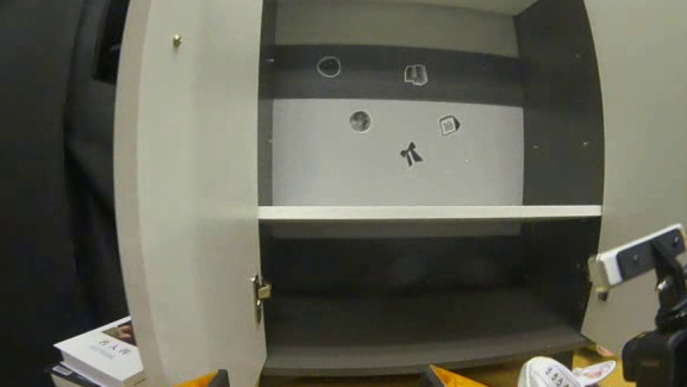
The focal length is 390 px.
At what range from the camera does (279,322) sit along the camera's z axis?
20.13 inches

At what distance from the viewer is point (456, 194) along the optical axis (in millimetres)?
674

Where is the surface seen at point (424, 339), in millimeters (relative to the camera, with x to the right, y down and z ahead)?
(107, 216, 455)

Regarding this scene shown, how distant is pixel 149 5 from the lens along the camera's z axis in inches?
5.99

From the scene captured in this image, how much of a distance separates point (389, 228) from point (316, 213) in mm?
284

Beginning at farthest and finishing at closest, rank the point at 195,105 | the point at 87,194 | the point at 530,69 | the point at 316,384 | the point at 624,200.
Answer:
the point at 87,194 → the point at 530,69 → the point at 316,384 → the point at 624,200 → the point at 195,105

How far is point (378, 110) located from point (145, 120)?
52.7 cm

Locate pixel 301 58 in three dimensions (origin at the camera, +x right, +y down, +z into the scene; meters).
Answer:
(-0.073, -0.273, 0.637)

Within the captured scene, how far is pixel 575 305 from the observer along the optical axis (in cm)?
45.6

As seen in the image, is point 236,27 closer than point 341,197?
Yes

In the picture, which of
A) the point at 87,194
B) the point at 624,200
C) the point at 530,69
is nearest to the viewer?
the point at 624,200

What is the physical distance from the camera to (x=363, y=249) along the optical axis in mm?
653

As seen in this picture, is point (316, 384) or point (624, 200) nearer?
point (624, 200)

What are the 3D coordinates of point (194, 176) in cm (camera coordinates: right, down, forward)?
(-9.6, -1.3, 23.2)

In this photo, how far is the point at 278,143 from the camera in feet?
2.158

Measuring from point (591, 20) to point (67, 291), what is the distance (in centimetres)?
113.8

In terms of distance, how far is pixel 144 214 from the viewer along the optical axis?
167mm

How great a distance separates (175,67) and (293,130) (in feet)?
1.521

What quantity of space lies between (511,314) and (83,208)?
895 mm

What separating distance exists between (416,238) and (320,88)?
1.123 feet

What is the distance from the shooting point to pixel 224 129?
296 mm

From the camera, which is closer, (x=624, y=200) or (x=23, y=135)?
(x=624, y=200)

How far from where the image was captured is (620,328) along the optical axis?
13.74 inches
